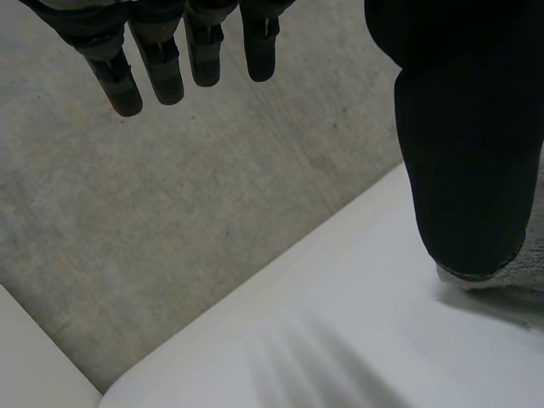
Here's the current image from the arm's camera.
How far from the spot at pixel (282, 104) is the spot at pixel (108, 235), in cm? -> 41.6
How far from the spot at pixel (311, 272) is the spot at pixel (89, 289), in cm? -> 40.5
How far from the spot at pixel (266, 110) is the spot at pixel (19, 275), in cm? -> 53.7
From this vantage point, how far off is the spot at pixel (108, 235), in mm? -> 606
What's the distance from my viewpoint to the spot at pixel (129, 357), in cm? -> 62.5
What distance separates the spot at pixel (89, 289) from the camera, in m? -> 0.603
